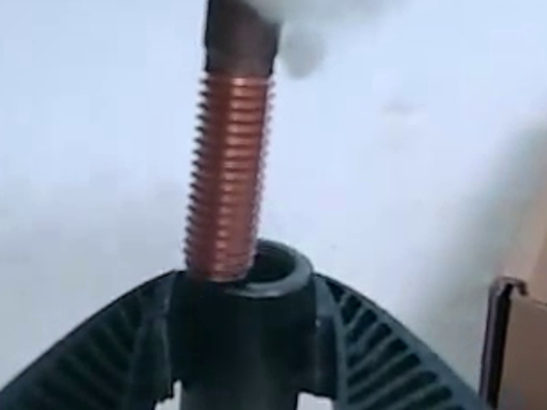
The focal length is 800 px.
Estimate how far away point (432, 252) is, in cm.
23.7
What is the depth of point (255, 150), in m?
0.110
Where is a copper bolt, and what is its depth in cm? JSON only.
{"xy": [243, 43], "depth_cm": 10.3}
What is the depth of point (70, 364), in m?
0.100
